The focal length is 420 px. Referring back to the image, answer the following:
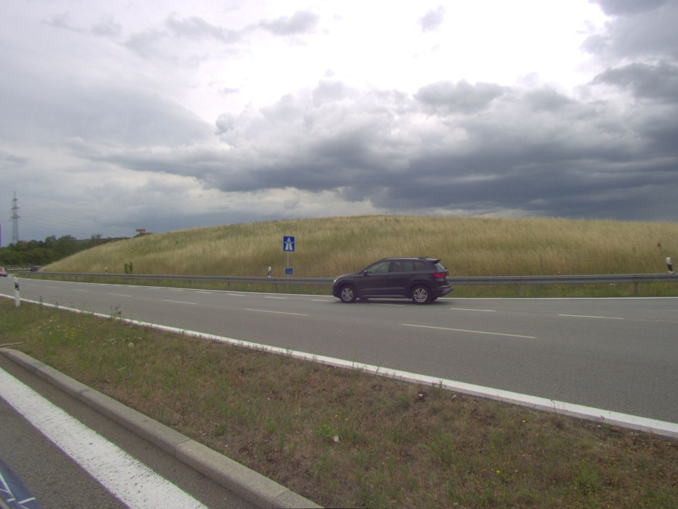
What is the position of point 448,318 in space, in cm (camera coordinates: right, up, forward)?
(273, -155, 1068)

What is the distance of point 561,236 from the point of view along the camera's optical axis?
27420 millimetres

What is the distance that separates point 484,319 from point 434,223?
32.3m

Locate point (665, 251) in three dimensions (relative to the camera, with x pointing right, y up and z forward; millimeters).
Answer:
(16091, 124, 21321)

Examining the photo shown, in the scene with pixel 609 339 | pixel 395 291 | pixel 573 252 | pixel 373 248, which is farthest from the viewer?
pixel 373 248

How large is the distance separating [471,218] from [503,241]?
19230 mm

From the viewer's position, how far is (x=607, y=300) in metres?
14.2

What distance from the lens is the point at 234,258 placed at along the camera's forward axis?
1368 inches

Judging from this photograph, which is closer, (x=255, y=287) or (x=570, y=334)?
(x=570, y=334)

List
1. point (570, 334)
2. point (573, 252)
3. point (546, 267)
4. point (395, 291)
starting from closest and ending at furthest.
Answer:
point (570, 334)
point (395, 291)
point (546, 267)
point (573, 252)

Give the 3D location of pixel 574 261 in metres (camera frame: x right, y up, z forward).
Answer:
(11.71, -0.31, 21.38)

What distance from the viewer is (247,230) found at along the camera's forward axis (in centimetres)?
5387

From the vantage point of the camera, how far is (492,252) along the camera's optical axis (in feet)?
78.7

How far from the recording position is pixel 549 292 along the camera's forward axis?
16.8 m

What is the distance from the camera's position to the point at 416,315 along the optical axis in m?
11.2

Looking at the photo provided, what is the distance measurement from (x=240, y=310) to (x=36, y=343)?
6.49m

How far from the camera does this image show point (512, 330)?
27.8ft

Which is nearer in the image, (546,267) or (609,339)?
(609,339)

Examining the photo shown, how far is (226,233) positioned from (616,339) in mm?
50640

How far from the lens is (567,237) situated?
27.1 metres

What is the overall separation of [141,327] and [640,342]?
30.1 ft

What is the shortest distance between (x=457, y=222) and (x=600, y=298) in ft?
88.2

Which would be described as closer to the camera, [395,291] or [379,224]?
[395,291]
